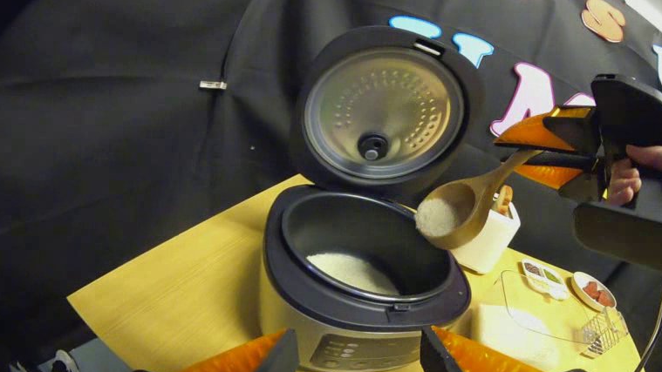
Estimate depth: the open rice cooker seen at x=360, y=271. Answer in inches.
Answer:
15.7 in
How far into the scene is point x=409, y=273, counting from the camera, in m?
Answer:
0.361 m
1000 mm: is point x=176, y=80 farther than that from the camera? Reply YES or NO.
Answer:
NO
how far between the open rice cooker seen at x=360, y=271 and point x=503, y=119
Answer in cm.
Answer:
70.0 cm
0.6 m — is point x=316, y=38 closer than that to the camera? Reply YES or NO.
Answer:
NO
